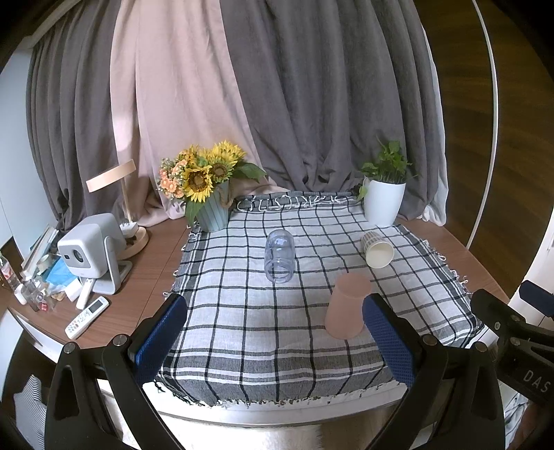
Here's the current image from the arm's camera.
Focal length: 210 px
Estimate how far from the lens the point at x=183, y=334 is. Answer in millimeters.
=> 353mm.
What depth does the camera see the point at x=99, y=253 at (millimeters)?
=> 394mm.
I want to know how far the point at x=440, y=119 is from the camera. Answer in millimeters.
=> 491mm.
The point at x=364, y=115 and the point at x=374, y=270: which is further from the camera?
=> The point at x=364, y=115.
